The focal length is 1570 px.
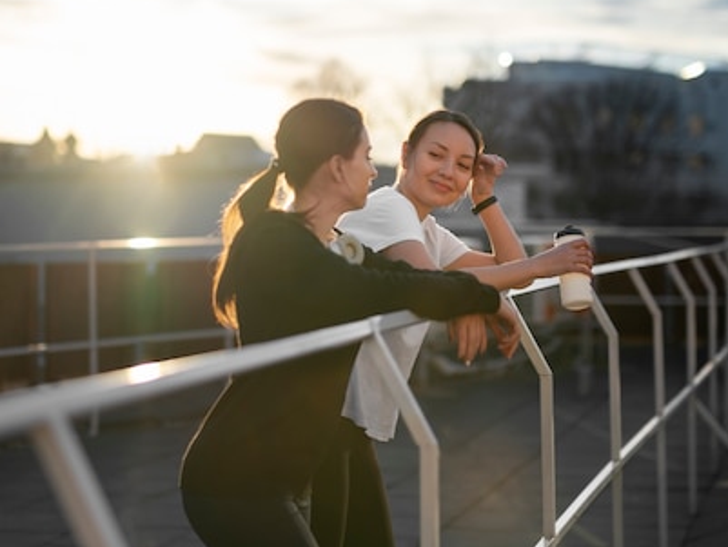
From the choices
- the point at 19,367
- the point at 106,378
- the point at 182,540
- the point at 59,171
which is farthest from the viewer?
the point at 59,171

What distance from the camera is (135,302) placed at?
13.5 metres

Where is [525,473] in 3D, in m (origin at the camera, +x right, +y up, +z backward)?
(0.94, -1.16, -9.15)

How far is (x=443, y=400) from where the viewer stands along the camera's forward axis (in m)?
12.9

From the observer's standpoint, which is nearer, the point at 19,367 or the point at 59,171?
the point at 19,367

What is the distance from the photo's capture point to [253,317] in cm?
285

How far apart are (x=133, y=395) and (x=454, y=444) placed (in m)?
8.89

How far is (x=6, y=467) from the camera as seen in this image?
29.8 feet

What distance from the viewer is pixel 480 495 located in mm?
8388

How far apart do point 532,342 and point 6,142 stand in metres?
59.2

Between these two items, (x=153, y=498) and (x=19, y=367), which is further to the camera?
(x=19, y=367)

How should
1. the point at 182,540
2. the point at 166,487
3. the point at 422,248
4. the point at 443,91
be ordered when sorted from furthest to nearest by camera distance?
1. the point at 443,91
2. the point at 166,487
3. the point at 182,540
4. the point at 422,248

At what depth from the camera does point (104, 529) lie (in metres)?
1.57

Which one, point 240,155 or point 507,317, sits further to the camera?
point 240,155

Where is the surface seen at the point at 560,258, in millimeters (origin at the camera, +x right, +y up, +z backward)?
(462, 34, -3717)

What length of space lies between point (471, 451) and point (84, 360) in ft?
13.7

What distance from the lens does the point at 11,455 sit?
9664mm

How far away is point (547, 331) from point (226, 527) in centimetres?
1045

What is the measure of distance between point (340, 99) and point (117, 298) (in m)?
10.3

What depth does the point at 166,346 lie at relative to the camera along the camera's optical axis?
14.0 m

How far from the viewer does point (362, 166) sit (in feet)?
10.1

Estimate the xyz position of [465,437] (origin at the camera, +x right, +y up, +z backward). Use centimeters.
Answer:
(69, -111, -1071)

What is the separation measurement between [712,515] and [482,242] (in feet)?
34.3
